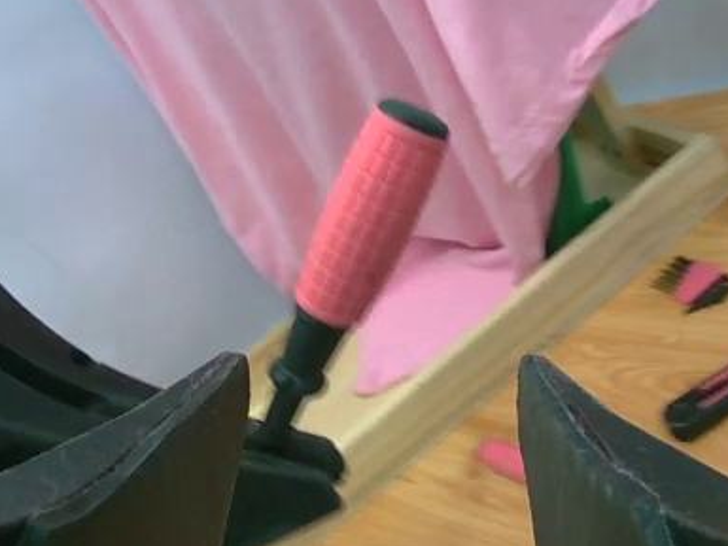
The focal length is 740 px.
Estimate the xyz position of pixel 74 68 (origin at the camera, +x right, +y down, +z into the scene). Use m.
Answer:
(-0.275, -0.195, 0.718)

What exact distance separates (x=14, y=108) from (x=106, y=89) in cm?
8.6

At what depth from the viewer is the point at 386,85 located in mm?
542

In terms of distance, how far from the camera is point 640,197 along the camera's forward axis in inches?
21.40

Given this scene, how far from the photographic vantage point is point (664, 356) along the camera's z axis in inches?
19.38

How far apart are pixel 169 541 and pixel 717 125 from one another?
0.654 m

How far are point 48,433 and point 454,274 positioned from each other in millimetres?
541

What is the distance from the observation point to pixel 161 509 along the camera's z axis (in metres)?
0.101

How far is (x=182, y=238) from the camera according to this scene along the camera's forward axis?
30.97 inches

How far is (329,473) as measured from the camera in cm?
20.6

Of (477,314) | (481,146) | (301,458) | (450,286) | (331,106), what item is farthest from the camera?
(450,286)

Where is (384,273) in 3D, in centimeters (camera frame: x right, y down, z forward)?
(0.5, 0.0, 17.9)

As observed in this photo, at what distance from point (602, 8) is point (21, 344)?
37.6 centimetres

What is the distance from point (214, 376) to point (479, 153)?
40.4 cm

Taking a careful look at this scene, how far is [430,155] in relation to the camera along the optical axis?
16.6 cm

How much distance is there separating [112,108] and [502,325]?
447 mm

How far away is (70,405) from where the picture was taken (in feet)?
0.677

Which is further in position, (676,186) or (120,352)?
(120,352)

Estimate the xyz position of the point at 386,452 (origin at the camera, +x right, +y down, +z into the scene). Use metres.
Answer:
(0.018, 0.138, 0.563)

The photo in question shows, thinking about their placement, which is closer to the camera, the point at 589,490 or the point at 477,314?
the point at 589,490

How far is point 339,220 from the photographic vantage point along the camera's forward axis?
0.173 metres

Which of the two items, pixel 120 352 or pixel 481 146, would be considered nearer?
pixel 481 146

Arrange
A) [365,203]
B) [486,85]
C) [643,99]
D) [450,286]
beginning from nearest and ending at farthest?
[365,203] < [486,85] < [450,286] < [643,99]
